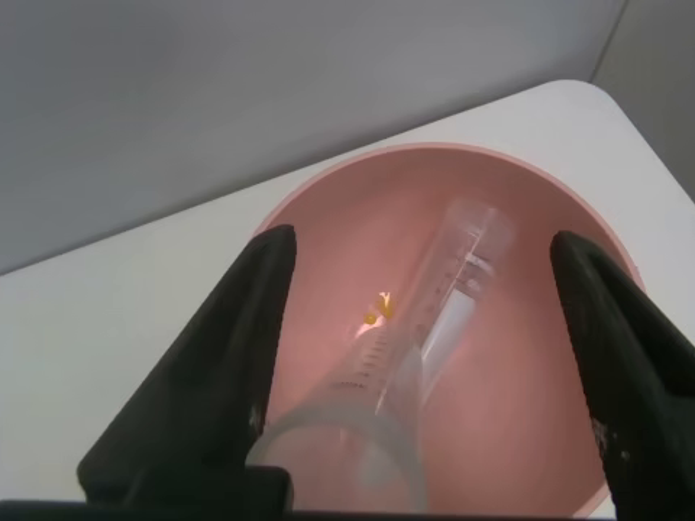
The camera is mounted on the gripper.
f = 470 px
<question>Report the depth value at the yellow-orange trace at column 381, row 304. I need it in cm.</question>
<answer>22.7 cm.</answer>
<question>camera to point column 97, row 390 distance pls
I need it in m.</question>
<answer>Close to 0.240 m.</answer>
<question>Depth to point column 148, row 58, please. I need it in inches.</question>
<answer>I'd say 7.6 in.</answer>
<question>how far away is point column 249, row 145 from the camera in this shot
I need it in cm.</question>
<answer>I'd say 25.6 cm.</answer>
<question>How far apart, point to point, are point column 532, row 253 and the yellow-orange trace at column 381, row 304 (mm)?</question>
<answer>The distance is about 74 mm.</answer>
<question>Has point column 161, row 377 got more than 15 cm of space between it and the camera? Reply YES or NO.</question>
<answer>NO.</answer>
